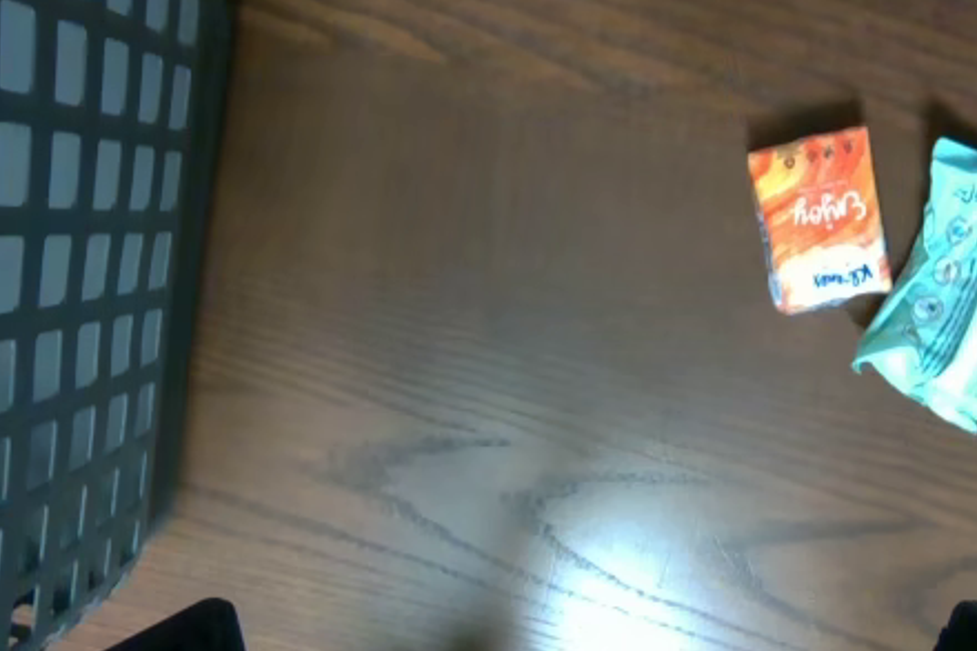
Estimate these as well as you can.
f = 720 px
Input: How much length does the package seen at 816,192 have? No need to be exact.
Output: 73 millimetres
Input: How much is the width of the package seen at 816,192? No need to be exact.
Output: 50 millimetres
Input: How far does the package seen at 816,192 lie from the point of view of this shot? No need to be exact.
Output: 314 millimetres
